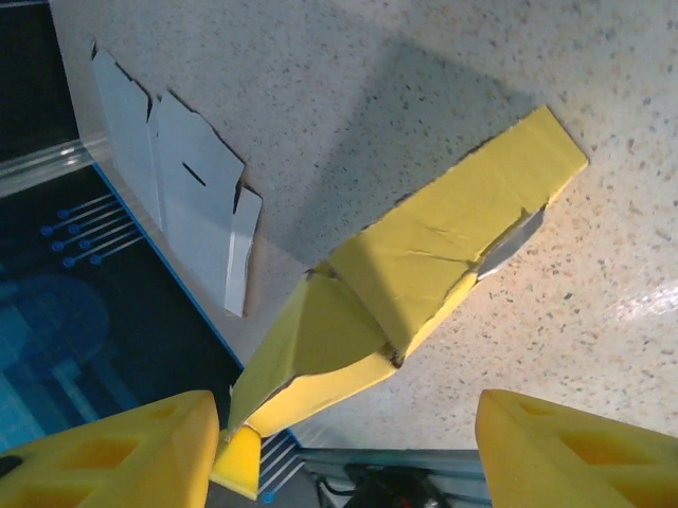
> Moving the white sheets horizontally to reach the box at column 450, row 238: right or left?
Options: left | right
right
> Camera-relative depth: does the box at column 450, row 238 move closer or farther to get to the white sheets?
Options: closer | farther
farther
